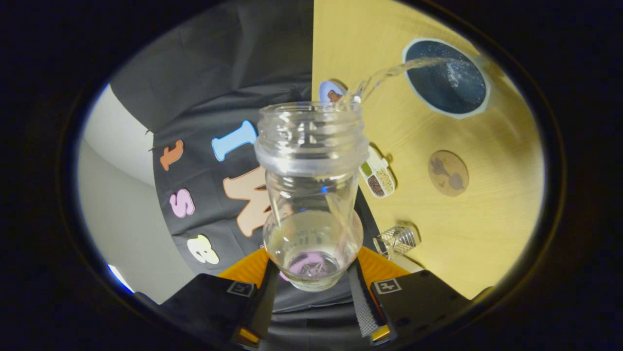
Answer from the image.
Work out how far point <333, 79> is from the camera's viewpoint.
approx. 39.6 centimetres
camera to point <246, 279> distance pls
approx. 7.6 centimetres
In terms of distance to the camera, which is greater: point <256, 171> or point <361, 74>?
point <256, 171>
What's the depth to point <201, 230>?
approx. 72.9 centimetres
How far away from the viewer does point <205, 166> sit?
approx. 77.3 centimetres
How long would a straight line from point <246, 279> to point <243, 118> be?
approx. 96.1 centimetres
